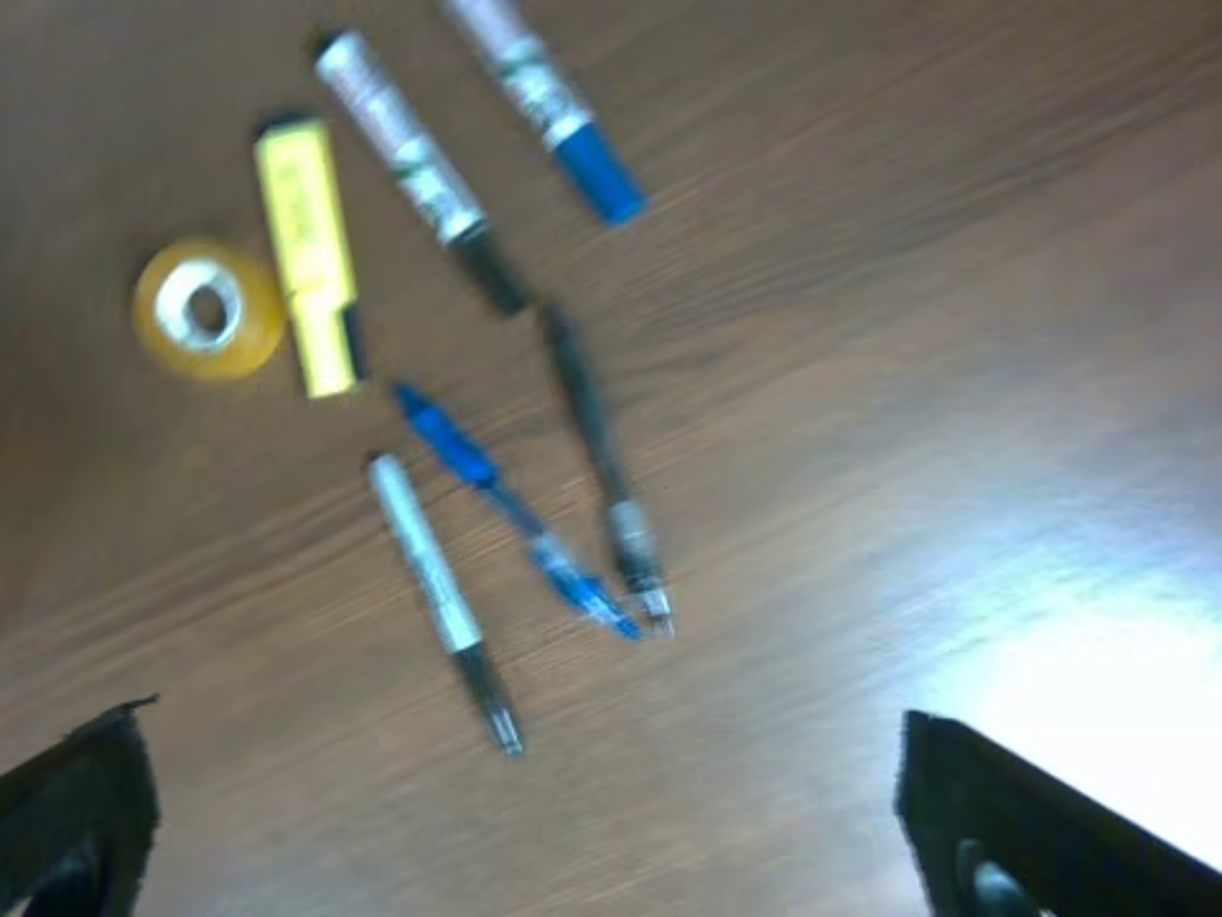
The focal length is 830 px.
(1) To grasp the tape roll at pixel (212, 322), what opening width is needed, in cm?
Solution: 6.0 cm.
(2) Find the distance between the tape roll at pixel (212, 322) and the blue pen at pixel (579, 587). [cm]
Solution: 19.4 cm.
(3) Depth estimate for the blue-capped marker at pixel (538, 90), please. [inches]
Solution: 13.0 in.
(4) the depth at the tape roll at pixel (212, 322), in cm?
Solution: 35.6 cm.
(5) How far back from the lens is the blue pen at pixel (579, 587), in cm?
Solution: 34.2 cm.
